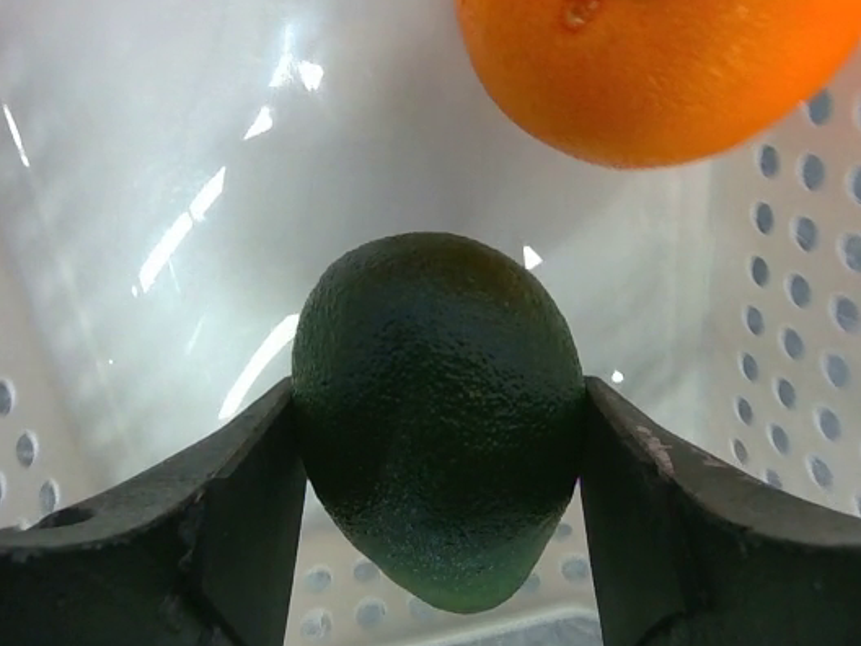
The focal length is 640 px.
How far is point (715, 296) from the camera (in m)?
0.19
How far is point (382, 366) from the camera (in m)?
0.11
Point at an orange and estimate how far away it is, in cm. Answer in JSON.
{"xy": [641, 39], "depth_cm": 9.7}
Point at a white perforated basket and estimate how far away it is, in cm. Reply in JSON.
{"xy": [180, 108], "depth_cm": 15.0}
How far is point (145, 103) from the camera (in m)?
0.15
